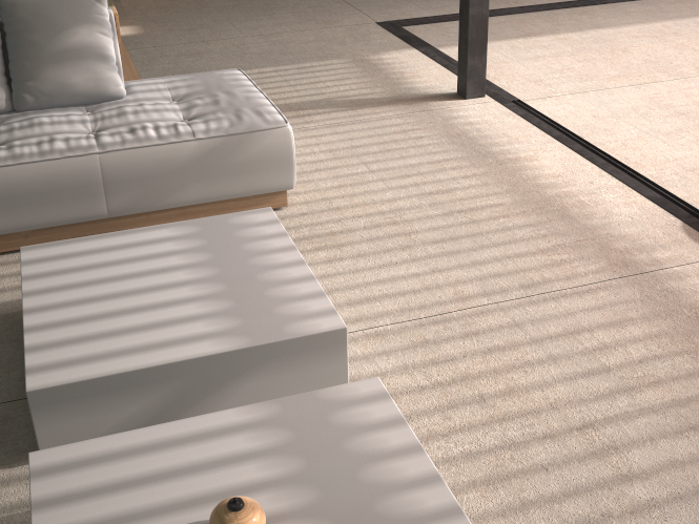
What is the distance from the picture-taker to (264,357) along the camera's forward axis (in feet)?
8.74

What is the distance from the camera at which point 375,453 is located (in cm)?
222

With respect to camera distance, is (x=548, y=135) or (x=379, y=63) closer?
(x=548, y=135)

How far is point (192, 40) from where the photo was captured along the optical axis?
6599mm

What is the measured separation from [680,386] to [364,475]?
119cm

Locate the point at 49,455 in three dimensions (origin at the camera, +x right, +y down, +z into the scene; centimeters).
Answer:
(-72, 46, 224)

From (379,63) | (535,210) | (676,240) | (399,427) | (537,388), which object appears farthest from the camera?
(379,63)

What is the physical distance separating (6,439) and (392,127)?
9.21 feet

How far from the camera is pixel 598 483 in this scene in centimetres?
247

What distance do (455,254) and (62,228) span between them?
62.2 inches

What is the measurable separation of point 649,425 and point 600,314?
1.99 feet

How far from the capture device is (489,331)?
313 centimetres

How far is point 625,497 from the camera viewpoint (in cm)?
242

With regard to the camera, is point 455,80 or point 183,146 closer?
point 183,146

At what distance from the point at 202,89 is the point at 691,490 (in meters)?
2.79

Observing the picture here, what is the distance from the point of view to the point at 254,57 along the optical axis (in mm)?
6170

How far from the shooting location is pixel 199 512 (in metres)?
2.05

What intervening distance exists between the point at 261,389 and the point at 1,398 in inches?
32.7

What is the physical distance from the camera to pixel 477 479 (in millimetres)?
2491

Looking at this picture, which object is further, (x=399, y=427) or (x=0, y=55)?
(x=0, y=55)

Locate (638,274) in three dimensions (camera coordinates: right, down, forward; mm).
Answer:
(1069, 46, 3445)

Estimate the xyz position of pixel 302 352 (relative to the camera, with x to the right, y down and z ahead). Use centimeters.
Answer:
(-14, 26, 270)

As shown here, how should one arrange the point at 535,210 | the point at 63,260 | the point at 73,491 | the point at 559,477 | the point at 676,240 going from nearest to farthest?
the point at 73,491 < the point at 559,477 < the point at 63,260 < the point at 676,240 < the point at 535,210
